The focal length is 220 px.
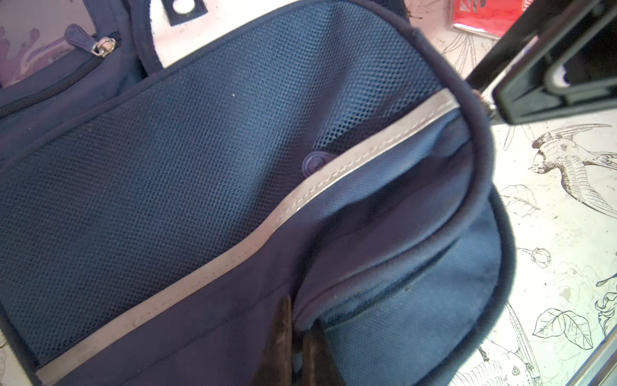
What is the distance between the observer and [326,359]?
6.2 centimetres

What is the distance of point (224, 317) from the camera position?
4.04 inches

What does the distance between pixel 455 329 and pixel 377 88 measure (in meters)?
0.096

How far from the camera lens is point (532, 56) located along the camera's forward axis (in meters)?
0.070

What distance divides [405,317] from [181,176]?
116 millimetres

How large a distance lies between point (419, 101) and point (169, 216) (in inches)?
4.75

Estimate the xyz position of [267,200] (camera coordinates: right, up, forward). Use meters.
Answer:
(-0.014, -0.005, 0.108)

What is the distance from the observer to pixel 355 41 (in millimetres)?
96

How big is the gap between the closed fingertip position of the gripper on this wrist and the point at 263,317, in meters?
0.014

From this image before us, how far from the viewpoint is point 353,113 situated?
0.294 ft

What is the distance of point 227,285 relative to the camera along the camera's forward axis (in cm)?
10.5

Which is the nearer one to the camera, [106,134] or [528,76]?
[528,76]

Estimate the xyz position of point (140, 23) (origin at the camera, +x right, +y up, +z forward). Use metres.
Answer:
(-0.094, 0.093, 0.130)

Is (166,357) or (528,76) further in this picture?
(166,357)

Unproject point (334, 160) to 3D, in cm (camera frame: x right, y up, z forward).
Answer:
(1.5, 1.1, 8.8)

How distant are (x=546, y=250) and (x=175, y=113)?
36.4 centimetres

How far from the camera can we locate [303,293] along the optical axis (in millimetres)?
85

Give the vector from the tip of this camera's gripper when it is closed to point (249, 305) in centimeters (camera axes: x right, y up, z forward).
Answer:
(-2.1, 0.0, 0.6)

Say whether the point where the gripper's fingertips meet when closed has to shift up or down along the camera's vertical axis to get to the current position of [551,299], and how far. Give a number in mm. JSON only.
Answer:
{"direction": "down", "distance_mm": 57}

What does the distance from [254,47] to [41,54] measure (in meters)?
0.174

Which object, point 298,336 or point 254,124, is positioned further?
point 254,124

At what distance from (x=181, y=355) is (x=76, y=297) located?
0.059 metres

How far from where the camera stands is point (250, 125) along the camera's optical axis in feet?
0.356

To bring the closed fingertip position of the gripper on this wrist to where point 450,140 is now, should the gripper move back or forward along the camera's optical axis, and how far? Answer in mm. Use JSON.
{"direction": "back", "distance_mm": 20}

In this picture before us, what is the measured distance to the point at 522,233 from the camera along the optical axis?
231 millimetres
